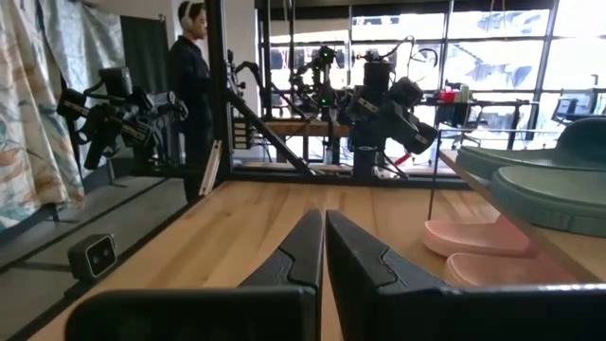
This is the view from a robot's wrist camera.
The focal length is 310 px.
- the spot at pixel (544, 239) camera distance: 8.9 inches
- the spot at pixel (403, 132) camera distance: 21.8 inches
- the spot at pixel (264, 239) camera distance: 19.6 inches
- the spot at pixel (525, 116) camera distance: 145.5 inches
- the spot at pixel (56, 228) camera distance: 89.9 inches
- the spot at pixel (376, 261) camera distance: 2.7 inches
